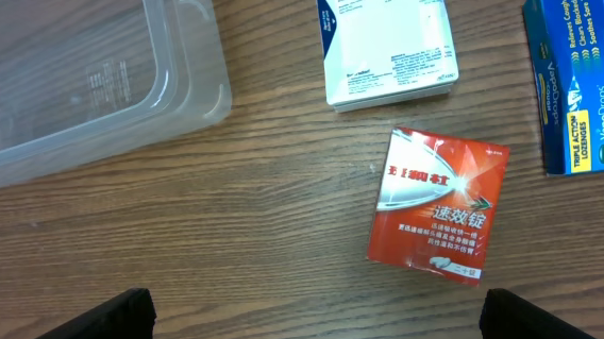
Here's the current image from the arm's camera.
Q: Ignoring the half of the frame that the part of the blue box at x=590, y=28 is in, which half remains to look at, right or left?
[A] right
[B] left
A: [B] left
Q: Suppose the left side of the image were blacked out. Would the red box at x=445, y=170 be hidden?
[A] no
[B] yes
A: [A] no
